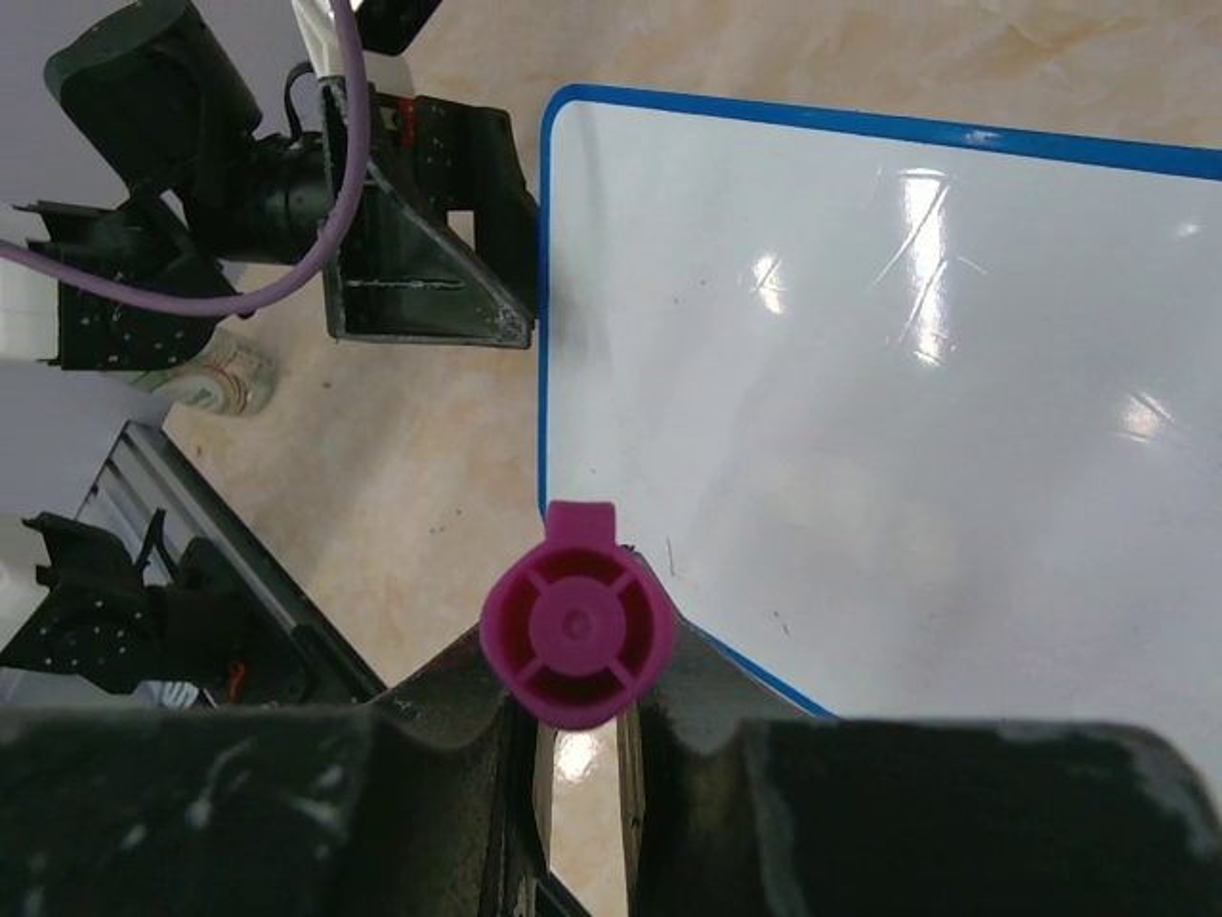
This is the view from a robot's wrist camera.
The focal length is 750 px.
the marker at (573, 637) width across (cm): 1.8
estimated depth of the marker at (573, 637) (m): 0.073
